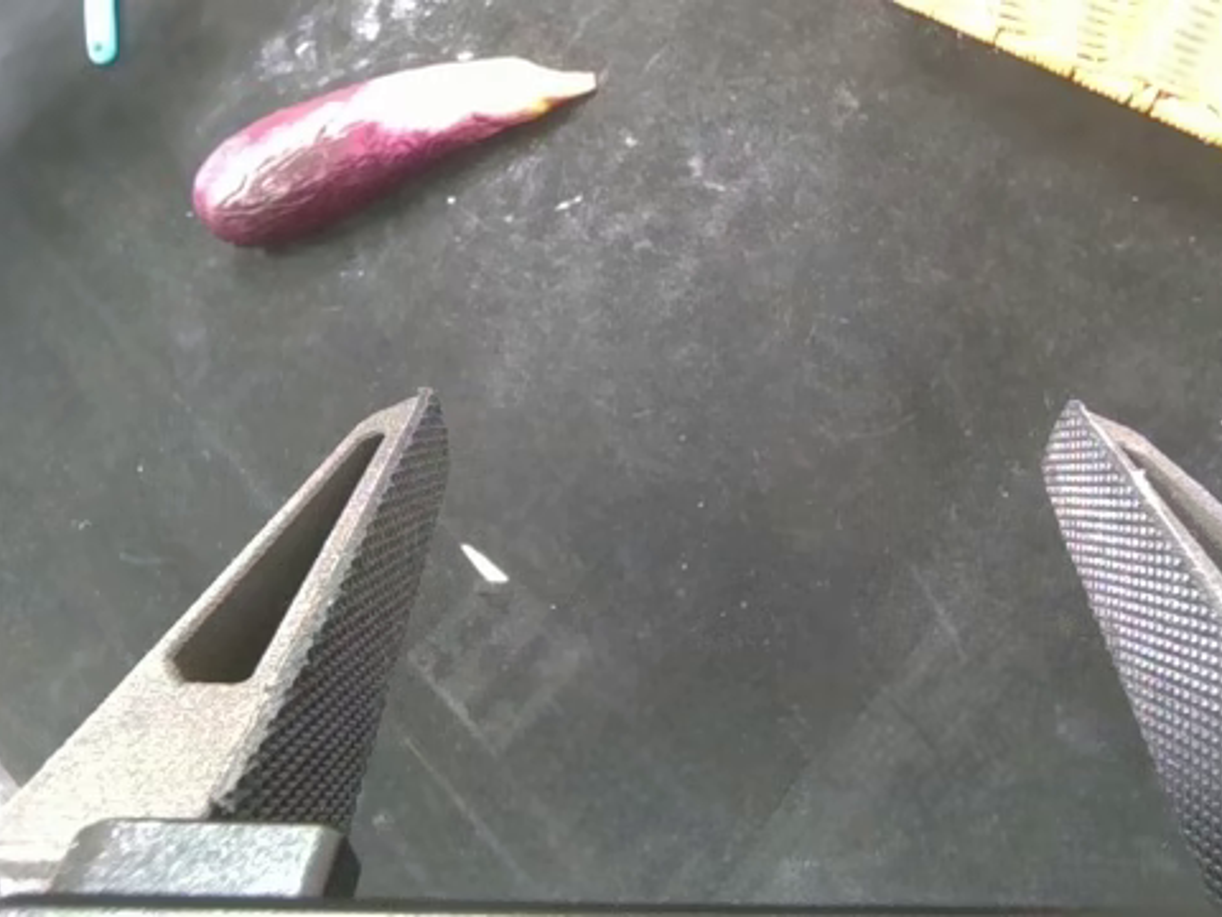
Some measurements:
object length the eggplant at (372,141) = 5.8 inches.
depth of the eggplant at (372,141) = 13.1 inches.
